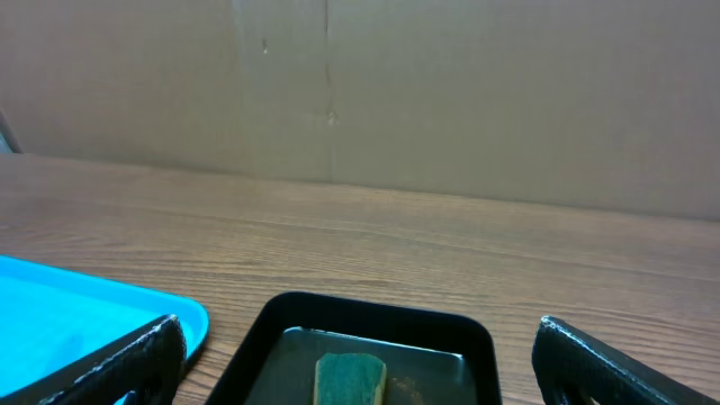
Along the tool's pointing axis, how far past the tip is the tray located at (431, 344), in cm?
16.4
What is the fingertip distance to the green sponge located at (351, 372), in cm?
19.2
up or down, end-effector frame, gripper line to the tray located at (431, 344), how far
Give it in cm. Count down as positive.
17.3
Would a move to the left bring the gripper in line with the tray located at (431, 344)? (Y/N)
N
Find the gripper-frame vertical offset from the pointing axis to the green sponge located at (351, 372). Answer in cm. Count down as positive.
15.2
